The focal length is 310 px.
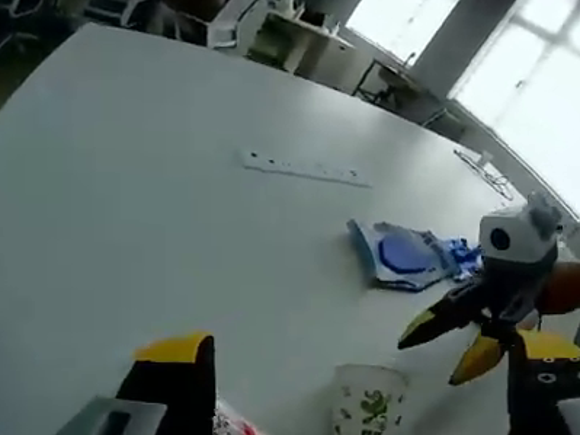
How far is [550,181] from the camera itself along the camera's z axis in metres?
1.768

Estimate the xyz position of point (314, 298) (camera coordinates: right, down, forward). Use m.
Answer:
(0.027, 0.097, 0.355)

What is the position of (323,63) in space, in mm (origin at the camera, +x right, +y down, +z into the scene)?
(319, -1784, 3223)

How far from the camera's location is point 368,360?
31.3cm

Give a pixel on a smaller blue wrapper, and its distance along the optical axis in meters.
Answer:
(461,252), 0.538 meters

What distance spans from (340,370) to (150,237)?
238 millimetres

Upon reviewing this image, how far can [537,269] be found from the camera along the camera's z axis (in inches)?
8.40

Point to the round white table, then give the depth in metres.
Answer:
(106, 207), 0.313 metres

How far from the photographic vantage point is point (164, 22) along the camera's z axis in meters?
1.889

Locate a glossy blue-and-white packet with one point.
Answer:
(404, 255)

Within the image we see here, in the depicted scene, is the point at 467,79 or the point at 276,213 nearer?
the point at 276,213

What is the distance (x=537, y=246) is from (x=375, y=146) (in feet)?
2.221

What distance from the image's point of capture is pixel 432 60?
8.895 feet

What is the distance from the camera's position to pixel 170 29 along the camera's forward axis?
1922mm

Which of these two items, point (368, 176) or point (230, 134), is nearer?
point (230, 134)

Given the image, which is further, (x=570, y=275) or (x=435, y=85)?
(x=435, y=85)

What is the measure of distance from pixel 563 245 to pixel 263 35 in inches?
200.15

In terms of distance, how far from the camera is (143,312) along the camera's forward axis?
0.833ft

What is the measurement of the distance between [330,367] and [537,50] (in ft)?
9.986

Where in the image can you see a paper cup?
(369, 409)

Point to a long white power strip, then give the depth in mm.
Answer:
(305, 165), 583 mm

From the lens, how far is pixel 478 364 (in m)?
0.181
